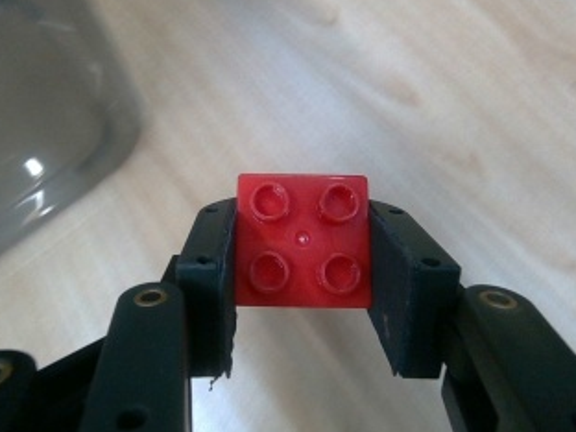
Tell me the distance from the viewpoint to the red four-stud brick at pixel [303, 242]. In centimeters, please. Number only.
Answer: 10.3
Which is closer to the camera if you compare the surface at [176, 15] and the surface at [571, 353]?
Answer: surface at [571, 353]
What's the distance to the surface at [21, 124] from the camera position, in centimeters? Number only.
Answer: 16.2
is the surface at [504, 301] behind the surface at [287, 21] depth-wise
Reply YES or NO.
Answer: NO
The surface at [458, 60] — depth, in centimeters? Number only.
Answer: 17.1
